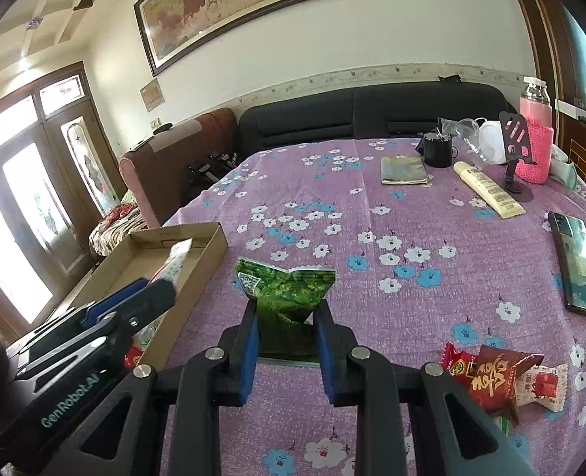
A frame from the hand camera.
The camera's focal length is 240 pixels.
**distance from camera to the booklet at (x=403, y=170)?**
15.1 inches.

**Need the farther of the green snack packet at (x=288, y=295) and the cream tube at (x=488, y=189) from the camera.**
The cream tube.

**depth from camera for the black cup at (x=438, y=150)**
14.2 inches.

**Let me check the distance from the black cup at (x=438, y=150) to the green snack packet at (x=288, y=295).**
16.0 inches.

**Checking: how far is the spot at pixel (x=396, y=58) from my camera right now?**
43.9 inches.

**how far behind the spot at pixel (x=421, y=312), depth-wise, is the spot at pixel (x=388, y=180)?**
7.5 inches.

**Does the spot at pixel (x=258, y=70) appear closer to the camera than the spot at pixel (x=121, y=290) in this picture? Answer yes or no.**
No.

